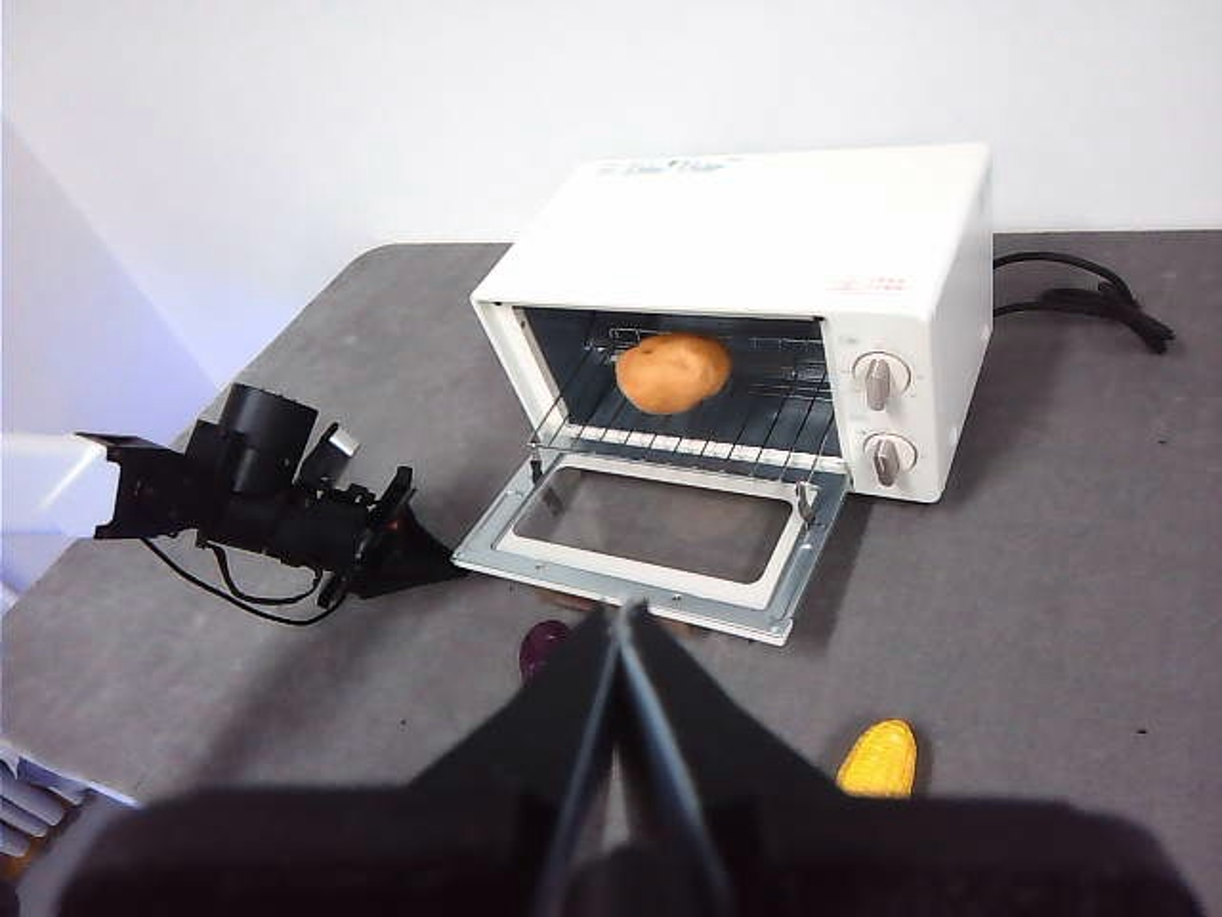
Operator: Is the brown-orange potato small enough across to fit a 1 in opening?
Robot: no
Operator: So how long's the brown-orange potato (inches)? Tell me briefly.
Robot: around 3.6 in
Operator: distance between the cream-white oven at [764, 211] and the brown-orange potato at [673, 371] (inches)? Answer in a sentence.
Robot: That's roughly 5.4 in.
